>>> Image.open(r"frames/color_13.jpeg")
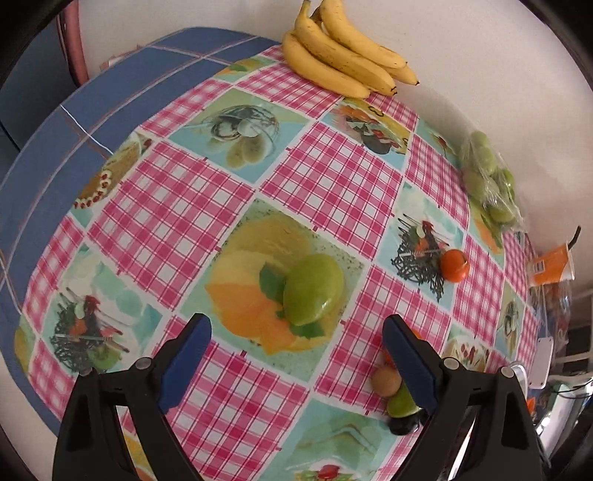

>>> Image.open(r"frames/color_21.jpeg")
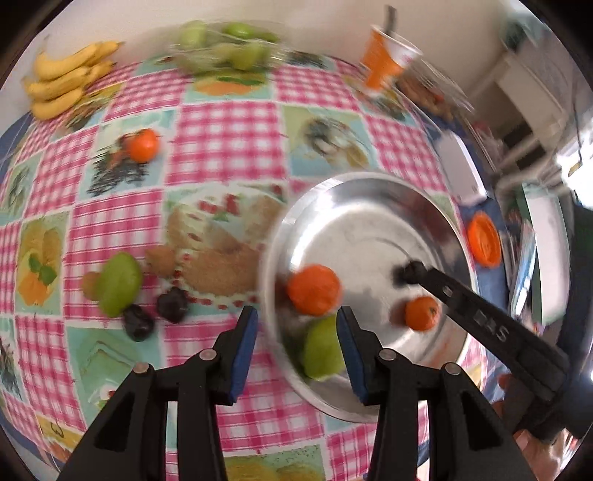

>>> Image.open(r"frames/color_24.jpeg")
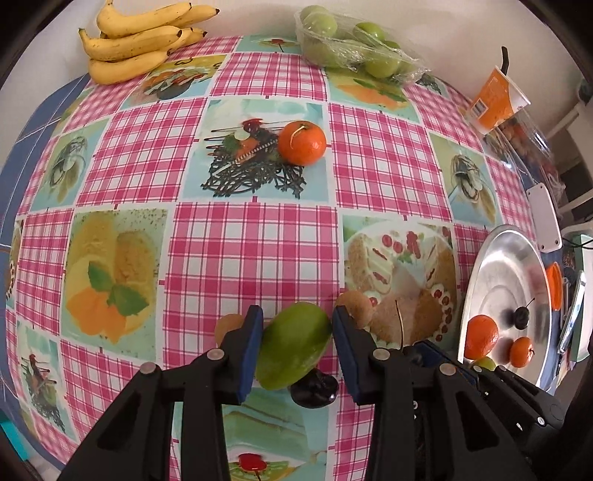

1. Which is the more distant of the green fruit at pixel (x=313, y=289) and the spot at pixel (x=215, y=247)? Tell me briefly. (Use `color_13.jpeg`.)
The spot at pixel (x=215, y=247) is further away.
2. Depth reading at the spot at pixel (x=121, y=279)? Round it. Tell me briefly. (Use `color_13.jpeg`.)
I'd estimate 14 centimetres.
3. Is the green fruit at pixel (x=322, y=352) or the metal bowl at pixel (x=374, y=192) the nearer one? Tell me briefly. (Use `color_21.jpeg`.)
That would be the green fruit.
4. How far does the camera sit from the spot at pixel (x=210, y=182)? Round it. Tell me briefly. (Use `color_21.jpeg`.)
The spot at pixel (x=210, y=182) sits about 20 centimetres away.
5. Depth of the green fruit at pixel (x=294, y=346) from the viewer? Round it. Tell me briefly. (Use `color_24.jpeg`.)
Approximately 11 centimetres.
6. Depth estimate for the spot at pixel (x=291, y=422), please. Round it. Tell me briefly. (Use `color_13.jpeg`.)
Its depth is about 14 centimetres.
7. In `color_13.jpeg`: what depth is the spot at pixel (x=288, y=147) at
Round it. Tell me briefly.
It's about 21 centimetres away.
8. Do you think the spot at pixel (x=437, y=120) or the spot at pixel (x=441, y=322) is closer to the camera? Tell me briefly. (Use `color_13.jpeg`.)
Closer: the spot at pixel (x=441, y=322)
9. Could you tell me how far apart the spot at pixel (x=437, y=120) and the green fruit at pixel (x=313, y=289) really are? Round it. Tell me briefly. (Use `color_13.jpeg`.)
Around 39 centimetres, point to point.
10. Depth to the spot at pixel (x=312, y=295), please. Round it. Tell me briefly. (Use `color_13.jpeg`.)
The camera is 15 centimetres from the spot at pixel (x=312, y=295).
